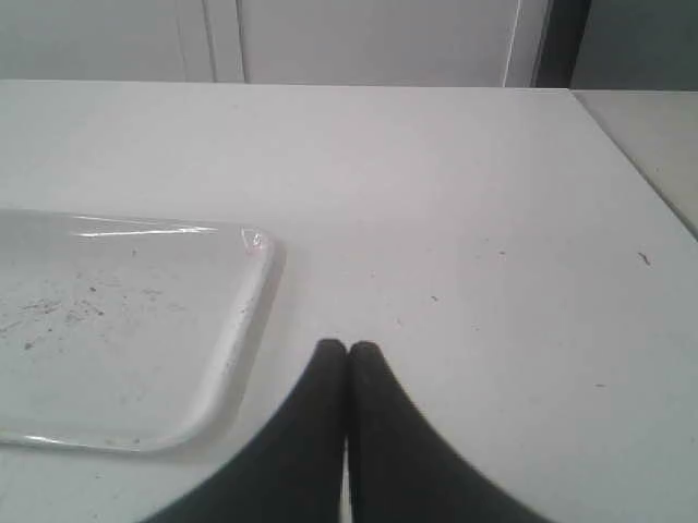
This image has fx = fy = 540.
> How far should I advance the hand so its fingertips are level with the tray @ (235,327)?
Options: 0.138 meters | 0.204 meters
0.204 meters
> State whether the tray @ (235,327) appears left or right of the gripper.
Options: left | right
left
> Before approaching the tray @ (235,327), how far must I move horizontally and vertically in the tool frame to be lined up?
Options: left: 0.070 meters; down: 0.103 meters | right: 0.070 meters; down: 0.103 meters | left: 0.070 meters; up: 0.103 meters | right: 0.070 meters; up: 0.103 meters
left: 0.070 meters; down: 0.103 meters
